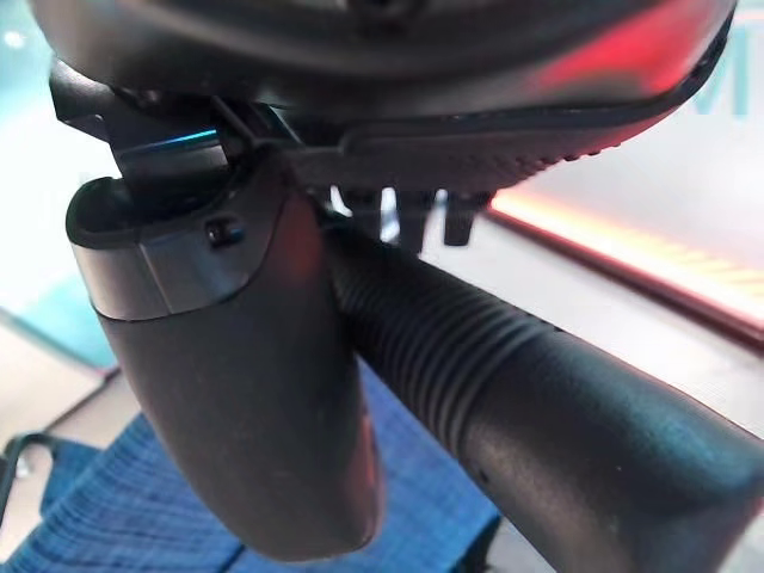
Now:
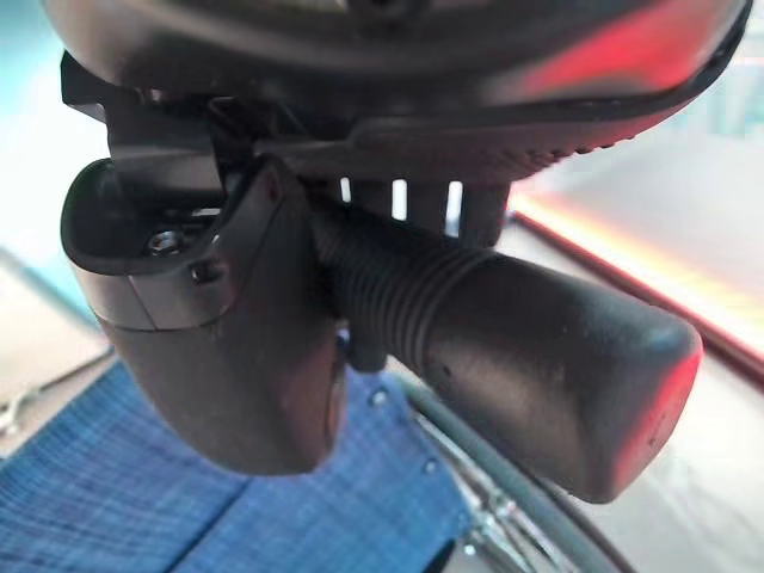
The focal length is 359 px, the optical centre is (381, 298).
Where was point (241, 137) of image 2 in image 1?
on the gripper
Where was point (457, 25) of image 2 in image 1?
on the gripper
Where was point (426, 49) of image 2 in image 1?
on the gripper
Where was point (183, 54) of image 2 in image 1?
on the gripper
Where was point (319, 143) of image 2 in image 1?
on the gripper
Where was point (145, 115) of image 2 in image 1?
on the gripper
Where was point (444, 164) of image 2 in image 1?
on the gripper
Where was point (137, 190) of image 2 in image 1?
on the gripper
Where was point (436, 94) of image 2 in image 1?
on the gripper
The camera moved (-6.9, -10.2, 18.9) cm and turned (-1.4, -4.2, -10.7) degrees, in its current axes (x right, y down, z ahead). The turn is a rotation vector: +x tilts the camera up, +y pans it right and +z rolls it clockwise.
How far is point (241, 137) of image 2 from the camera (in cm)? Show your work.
In image 1: it moves with the camera, so can't triangulate
Depth by eye ≈ 6.5 cm
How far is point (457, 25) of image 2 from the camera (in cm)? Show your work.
In image 1: it moves with the camera, so can't triangulate
Depth by eye ≈ 4.5 cm
